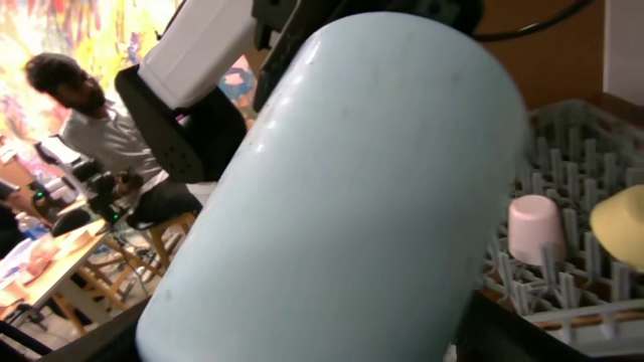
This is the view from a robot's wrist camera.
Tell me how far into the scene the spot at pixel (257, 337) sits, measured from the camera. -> 0.061 m
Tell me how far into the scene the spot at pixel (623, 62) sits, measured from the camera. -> 0.730 m
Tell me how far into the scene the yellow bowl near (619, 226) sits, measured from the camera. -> 0.378 m
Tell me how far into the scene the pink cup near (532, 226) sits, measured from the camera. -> 0.454 m
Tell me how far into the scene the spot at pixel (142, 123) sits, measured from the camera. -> 0.330 m
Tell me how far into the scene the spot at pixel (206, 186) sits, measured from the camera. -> 0.365 m
